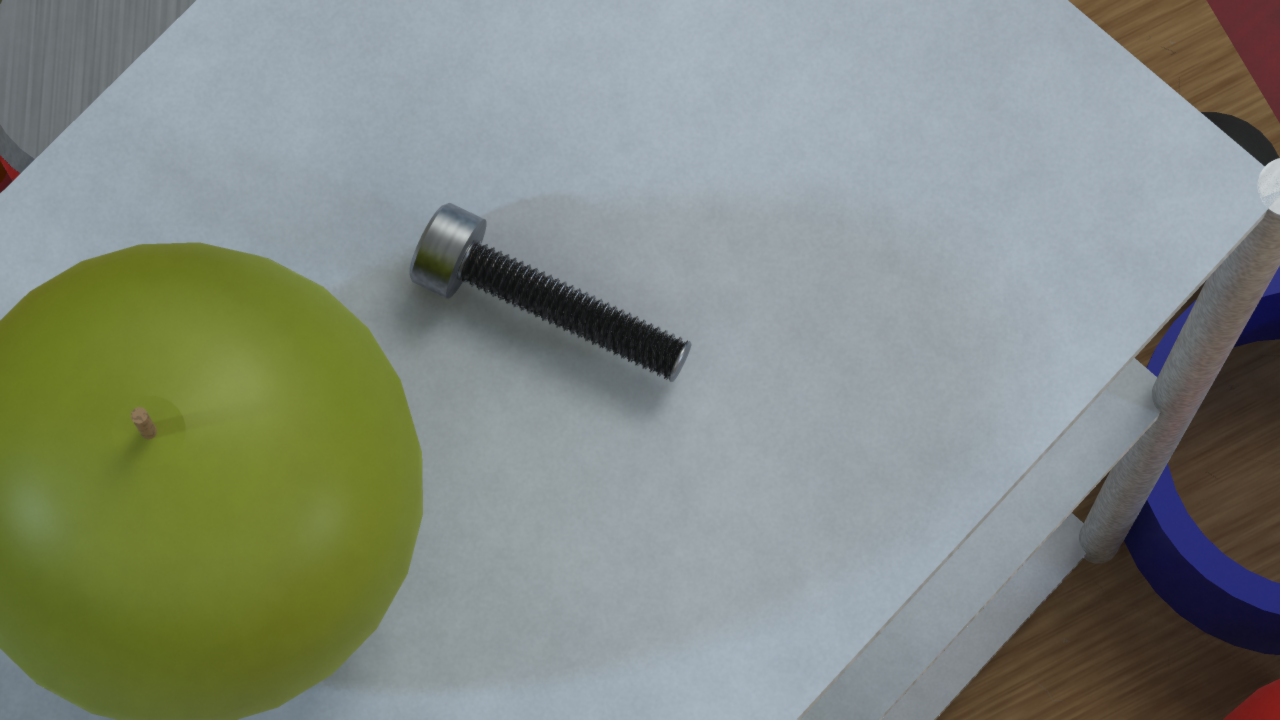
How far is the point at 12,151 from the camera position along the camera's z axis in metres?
0.83

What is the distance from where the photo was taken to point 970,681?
0.91m

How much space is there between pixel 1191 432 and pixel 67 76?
0.30 meters

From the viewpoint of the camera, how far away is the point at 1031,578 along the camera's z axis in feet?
3.00

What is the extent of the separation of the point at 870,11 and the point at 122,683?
0.18 m

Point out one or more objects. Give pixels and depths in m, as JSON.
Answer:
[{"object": "bolt", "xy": [535, 292], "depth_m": 0.618}]

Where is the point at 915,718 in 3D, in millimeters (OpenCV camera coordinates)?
(69, 90, 907)

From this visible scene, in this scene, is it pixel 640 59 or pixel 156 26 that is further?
pixel 156 26

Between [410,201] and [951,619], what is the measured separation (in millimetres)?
187

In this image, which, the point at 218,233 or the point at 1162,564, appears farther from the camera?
the point at 1162,564

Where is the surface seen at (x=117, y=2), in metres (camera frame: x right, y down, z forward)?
(-0.121, -0.083, 0.835)

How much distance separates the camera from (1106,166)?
63.4 centimetres

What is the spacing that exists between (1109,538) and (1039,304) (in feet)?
0.90

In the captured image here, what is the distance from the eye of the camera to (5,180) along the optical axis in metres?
0.95

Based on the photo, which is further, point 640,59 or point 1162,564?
point 1162,564

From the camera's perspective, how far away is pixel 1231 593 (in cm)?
87.2

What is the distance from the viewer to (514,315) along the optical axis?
24.73 inches

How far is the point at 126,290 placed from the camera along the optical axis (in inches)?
22.12
